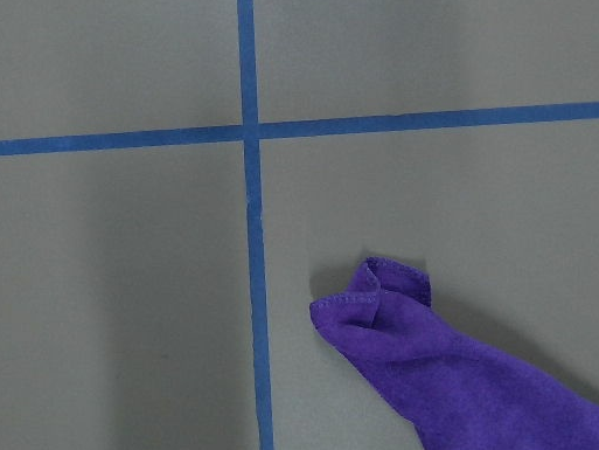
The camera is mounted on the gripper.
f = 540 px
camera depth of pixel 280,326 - 13 in
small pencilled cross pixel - small pencilled cross not visible
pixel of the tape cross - 248,132
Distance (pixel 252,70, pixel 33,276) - 8 in
